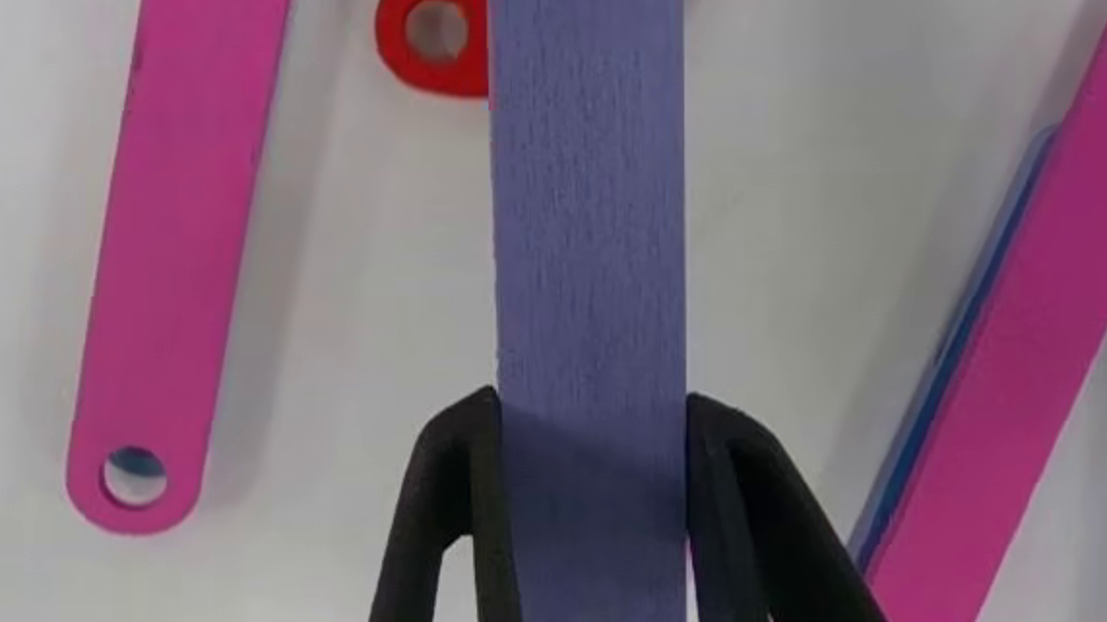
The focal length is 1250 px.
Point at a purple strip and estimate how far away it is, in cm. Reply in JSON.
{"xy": [588, 285], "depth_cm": 12.0}
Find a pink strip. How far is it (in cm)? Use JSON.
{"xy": [189, 169], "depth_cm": 18.0}
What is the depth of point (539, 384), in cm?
12.3
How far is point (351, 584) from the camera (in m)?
0.20
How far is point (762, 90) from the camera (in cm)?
19.6
